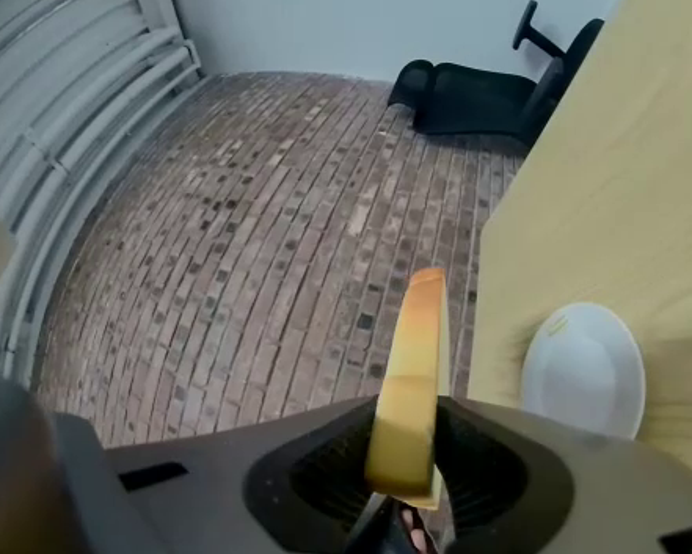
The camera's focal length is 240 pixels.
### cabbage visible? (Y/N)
N

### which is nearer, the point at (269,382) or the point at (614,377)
The point at (614,377)

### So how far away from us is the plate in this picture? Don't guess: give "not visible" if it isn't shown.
12.3 centimeters

